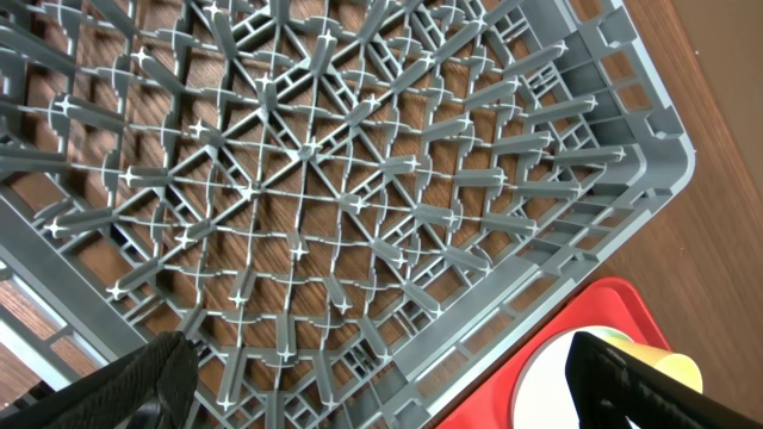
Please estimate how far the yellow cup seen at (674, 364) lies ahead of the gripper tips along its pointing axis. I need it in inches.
7.7 inches
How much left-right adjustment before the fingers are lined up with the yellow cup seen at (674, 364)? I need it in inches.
right by 11.0 inches
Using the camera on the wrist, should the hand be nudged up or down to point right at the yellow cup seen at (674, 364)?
down
